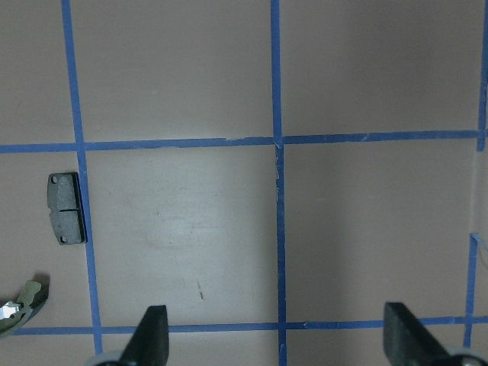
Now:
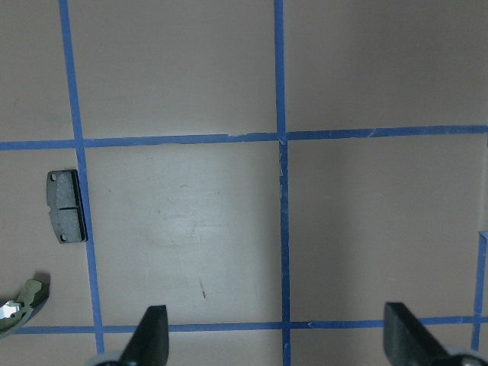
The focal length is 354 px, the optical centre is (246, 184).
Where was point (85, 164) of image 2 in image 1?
[85, 167]
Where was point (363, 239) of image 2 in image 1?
[357, 241]
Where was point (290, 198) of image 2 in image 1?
[286, 201]
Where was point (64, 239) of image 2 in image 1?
[64, 241]
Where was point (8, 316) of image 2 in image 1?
[7, 317]
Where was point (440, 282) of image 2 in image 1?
[432, 283]
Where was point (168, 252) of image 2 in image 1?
[167, 254]
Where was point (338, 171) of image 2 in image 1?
[333, 175]
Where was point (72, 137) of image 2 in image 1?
[73, 141]
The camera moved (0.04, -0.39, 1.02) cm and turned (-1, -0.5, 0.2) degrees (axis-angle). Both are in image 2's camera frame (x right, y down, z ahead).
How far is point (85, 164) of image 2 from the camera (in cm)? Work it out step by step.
Same point in image 1: (85, 167)
Lens distortion: small
Corrected for the turn = (85, 167) rotated by (1, 0.5, -0.2) degrees = (88, 161)
Disparity in x = 88 − 85 = 3 px, too small to triangulate
Depth ≈ 42.4 cm
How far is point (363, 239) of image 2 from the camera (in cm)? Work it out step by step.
Same point in image 1: (357, 241)
Lens distortion: small
Corrected for the turn = (357, 241) rotated by (1, 0.5, -0.2) degrees = (360, 234)
Disparity in y = 234 − 239 = -5 px, too small to triangulate
Depth ≈ 43.2 cm
